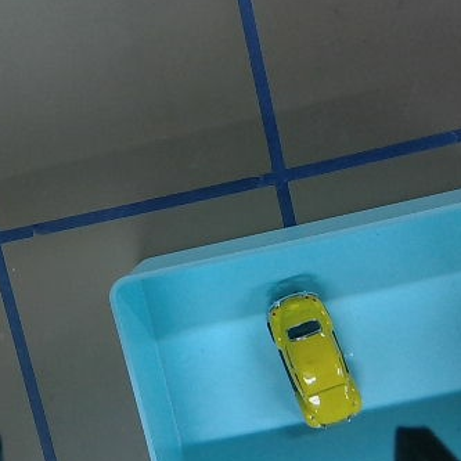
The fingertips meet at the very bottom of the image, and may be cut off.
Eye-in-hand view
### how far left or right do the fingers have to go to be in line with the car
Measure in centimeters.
right 10.5 cm

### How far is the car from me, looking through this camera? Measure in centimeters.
49.5 cm

